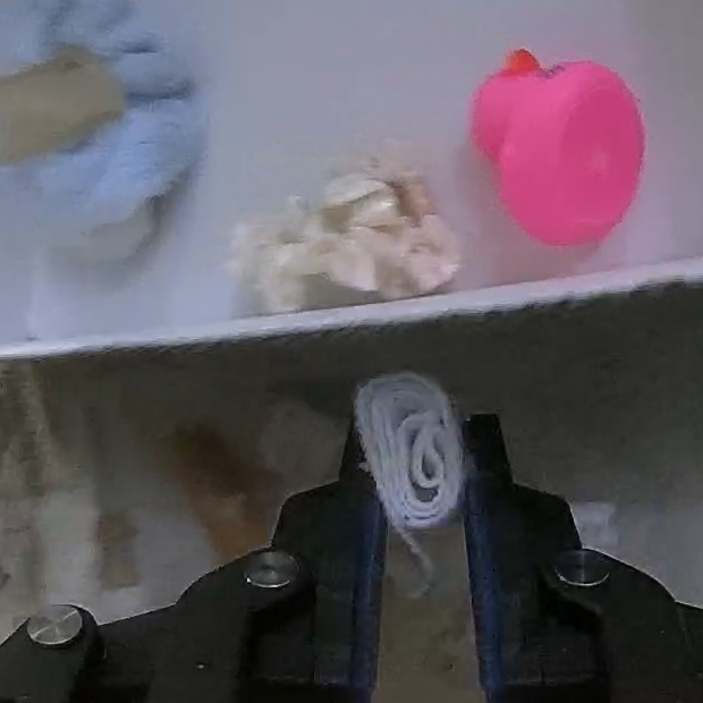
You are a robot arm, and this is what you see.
cream scrunchie pixel ... (346,246)
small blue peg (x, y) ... not visible
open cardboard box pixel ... not in this picture
